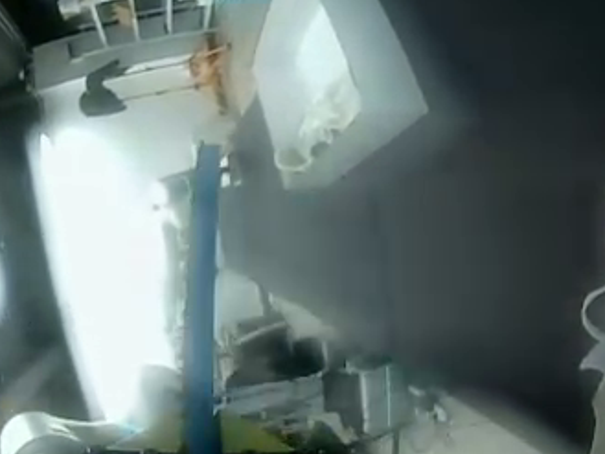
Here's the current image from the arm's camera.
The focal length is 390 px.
(1) I want the one farther from the camera, pixel (468,421) or pixel (72,377).
Solution: The more distant is pixel (72,377).
(2) I want the one farther from the camera, pixel (15,370) or pixel (403,449).
Solution: The more distant is pixel (15,370).
(3) I want the one farther from the camera, pixel (296,232) or pixel (19,114).
Solution: The more distant is pixel (19,114).
